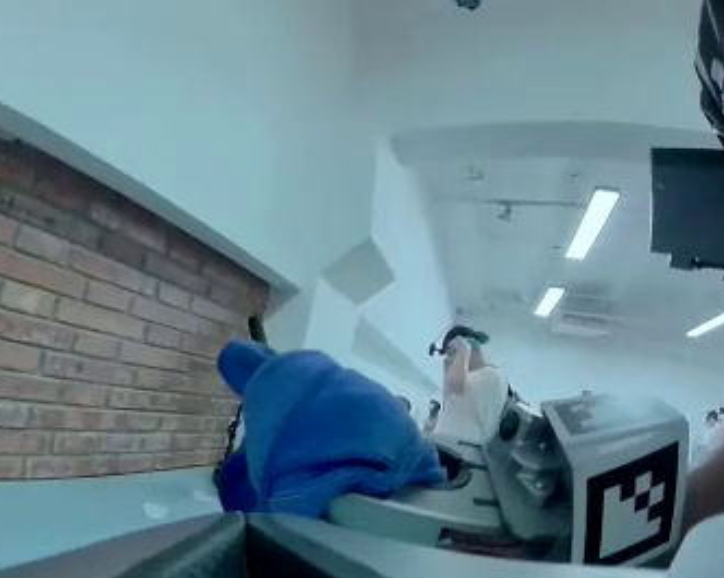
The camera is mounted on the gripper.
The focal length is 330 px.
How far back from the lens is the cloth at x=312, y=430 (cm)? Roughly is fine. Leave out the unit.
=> 14
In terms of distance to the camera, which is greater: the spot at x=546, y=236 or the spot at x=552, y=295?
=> spot at x=552, y=295
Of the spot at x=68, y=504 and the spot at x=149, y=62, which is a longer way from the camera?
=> spot at x=149, y=62
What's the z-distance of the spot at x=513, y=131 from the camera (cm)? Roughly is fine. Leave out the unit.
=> 124
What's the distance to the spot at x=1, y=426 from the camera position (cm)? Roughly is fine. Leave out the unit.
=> 33
